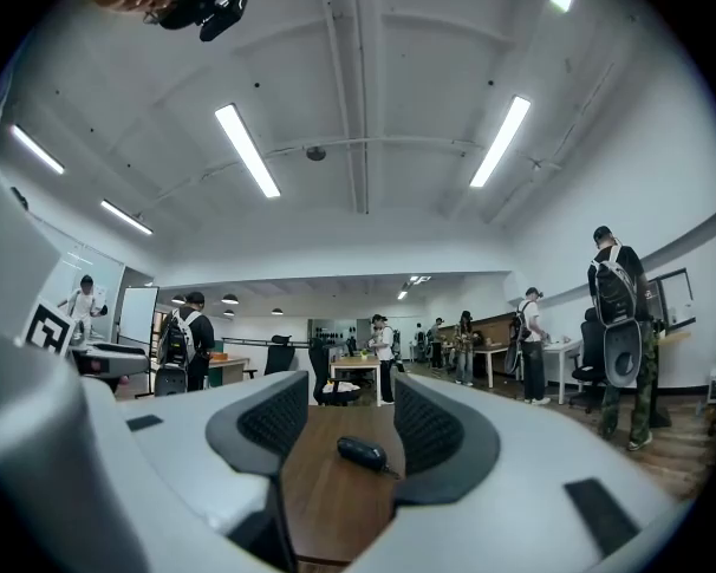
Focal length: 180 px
Q1. Of the point at column 372, row 161 and the point at column 196, row 264, which lies nearer to the camera?
A1. point at column 372, row 161

Q2. camera to the point at column 290, row 278 distance pls
Use feet. Roughly is fine. Digits only.
A2. 10

Q3. what is distance of the point at column 259, row 245 to the camera
Use feet. Roughly is fine. Digits only.
A3. 11

Q4. Would you say the point at column 390, row 293 or the point at column 365, row 389 is farther from the camera?
A4. point at column 390, row 293

